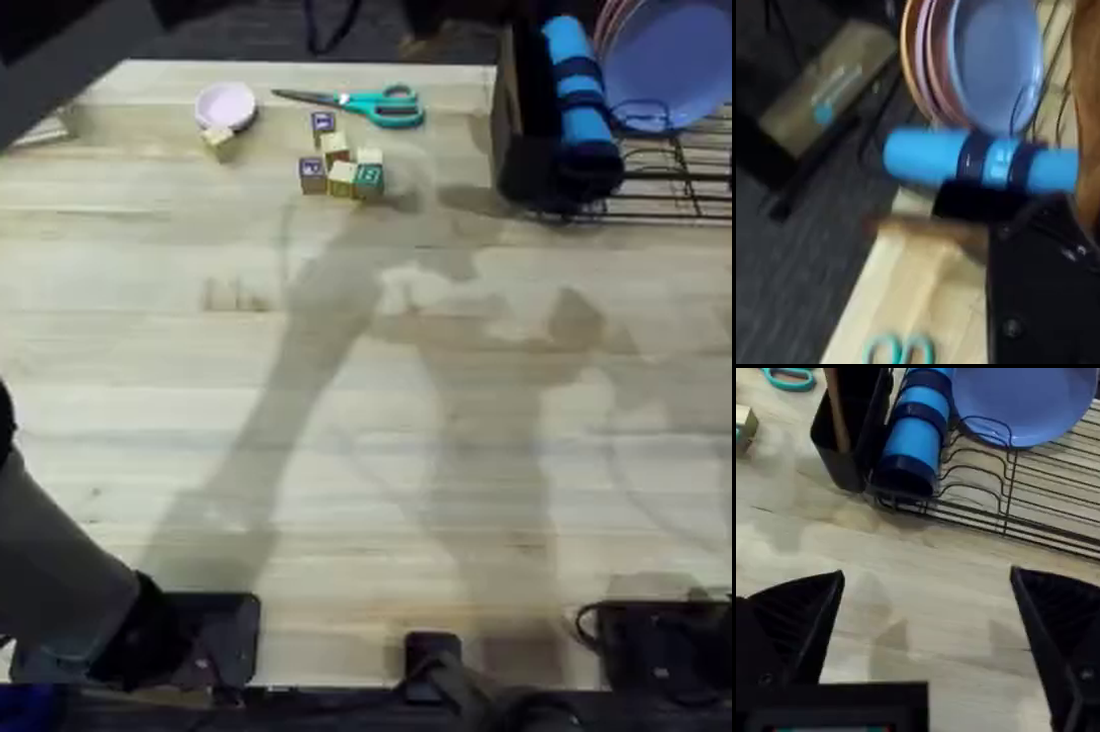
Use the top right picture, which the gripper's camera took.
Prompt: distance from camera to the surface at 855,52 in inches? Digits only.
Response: 75.9

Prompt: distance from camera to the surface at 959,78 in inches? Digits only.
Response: 18.7

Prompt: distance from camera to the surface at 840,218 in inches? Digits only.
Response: 69.8

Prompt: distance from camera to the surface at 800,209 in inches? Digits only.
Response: 73.6

